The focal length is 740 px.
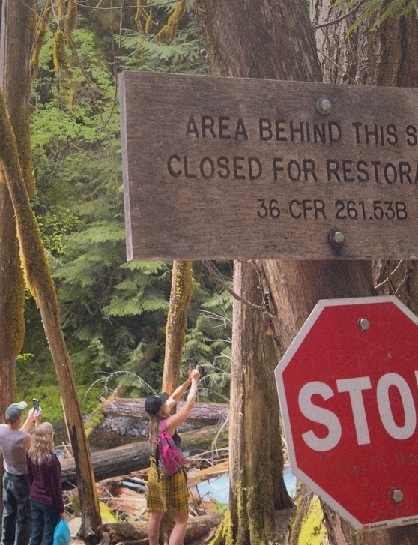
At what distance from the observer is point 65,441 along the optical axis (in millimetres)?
7555

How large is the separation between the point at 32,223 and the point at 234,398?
72.9 inches

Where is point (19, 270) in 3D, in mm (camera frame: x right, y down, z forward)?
(-1457, -13, 5689)

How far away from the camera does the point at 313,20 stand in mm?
3768

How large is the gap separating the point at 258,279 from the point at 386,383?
448mm

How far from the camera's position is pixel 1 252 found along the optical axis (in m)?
5.63

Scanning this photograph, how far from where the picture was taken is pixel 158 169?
138cm

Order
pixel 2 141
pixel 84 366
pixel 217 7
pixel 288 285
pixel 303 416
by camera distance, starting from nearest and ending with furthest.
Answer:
pixel 303 416 → pixel 288 285 → pixel 217 7 → pixel 2 141 → pixel 84 366

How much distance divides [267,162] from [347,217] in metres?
0.20

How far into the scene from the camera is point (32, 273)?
5.15 m

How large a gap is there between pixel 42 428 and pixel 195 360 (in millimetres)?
3832

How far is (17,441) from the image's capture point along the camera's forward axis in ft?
16.3

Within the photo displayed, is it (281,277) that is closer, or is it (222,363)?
(281,277)

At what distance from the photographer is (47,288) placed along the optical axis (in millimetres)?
5176

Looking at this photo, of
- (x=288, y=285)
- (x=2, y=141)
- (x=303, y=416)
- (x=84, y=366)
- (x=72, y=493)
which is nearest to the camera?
(x=303, y=416)

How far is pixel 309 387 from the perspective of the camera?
4.64 ft

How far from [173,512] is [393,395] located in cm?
379

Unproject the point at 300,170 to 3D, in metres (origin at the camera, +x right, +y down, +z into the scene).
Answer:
(0.18, -0.20, 1.48)

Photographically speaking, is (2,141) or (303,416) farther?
(2,141)

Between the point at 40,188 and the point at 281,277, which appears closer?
the point at 281,277

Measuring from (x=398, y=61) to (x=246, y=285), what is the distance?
1.56 meters

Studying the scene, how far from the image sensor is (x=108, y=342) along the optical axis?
28.0ft

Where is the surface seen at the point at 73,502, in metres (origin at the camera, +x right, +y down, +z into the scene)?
(-1.24, 2.09, 6.58)
